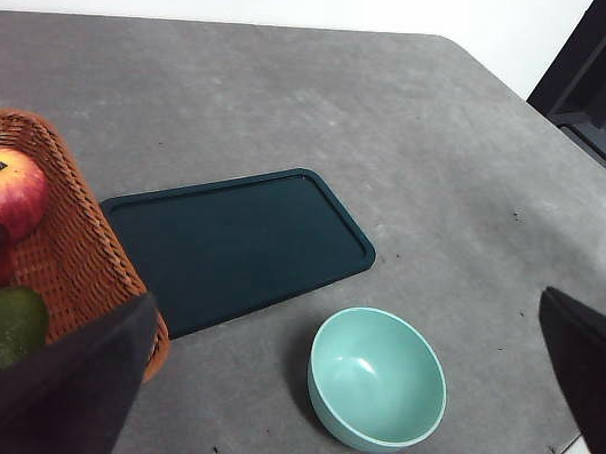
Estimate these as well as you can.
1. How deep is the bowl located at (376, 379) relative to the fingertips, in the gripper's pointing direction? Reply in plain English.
Looks like 27.4 cm.
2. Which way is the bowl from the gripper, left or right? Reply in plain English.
Right, no doubt.
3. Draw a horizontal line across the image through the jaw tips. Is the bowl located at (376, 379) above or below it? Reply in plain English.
In the image, the bowl located at (376, 379) is below the jaw tips.
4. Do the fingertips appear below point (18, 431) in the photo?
No.
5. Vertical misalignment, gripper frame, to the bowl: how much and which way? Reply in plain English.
Nudge it 26.4 cm down.
